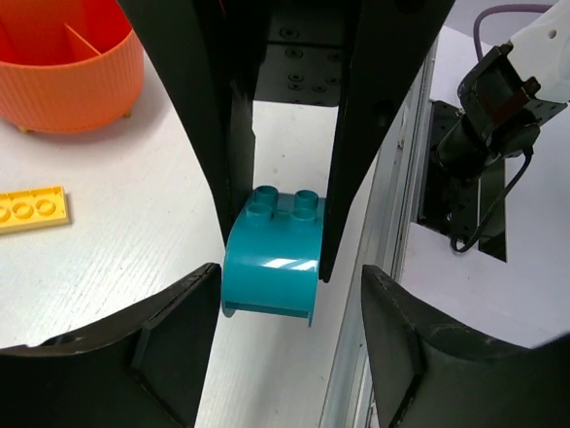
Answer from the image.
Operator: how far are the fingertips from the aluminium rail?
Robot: Approx. 277 mm
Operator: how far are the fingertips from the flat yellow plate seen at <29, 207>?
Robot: Approx. 271 mm
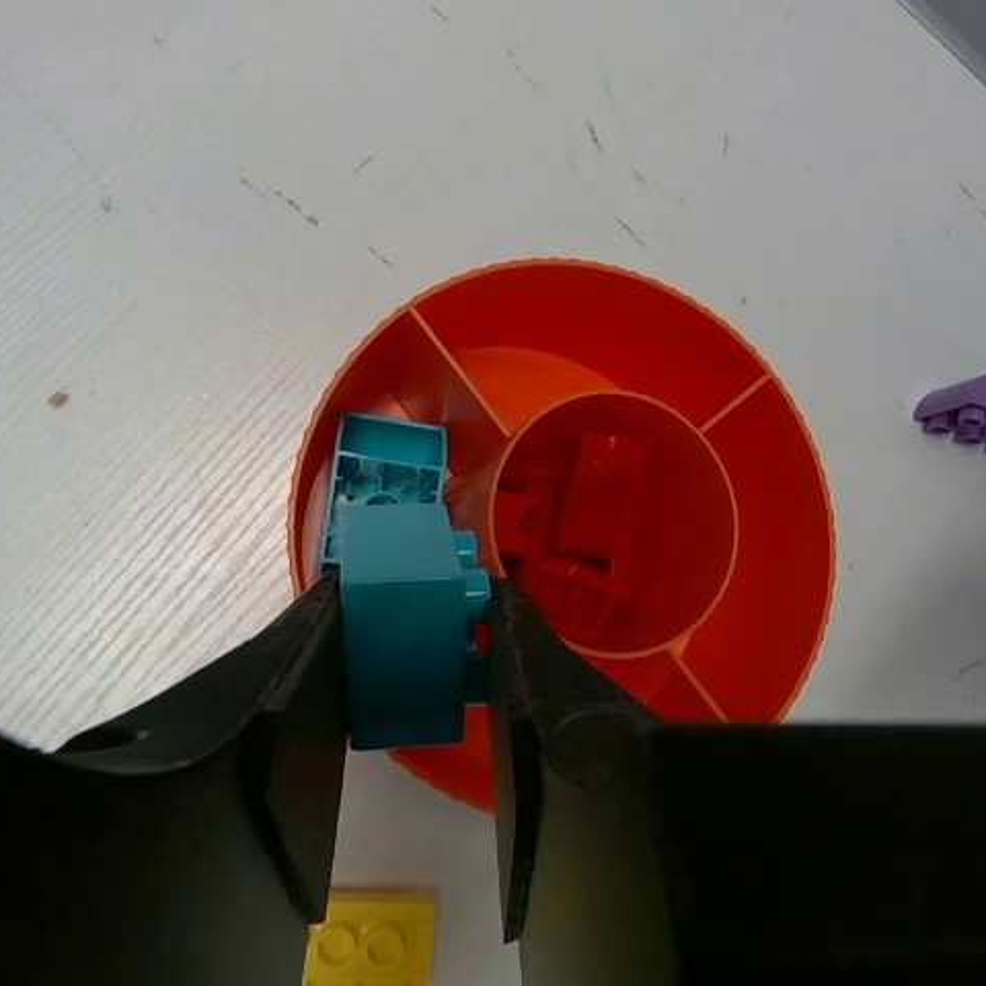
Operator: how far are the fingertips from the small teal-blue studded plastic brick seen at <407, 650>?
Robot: Approx. 20 mm
